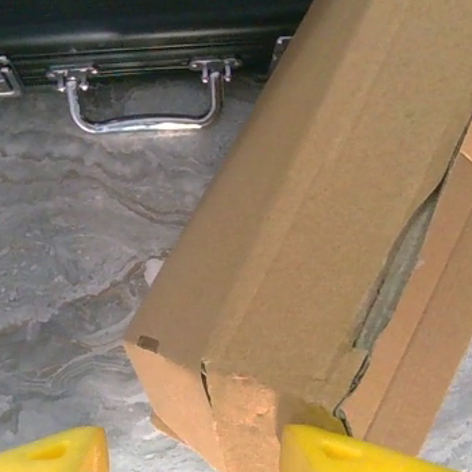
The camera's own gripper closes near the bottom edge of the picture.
What is the depth gap between the gripper fingertips and the paper box at (341, 201), along the approach direction only in m? Round it. Just the number.
0.03
How far up or down in the gripper frame must the TCP shift to be aligned with the paper box at (341, 201) in m? Round it. Just the number. Positive means down.
-0.04
Does the end effector need a leftward or rightward shift to align with the paper box at (341, 201)?
right
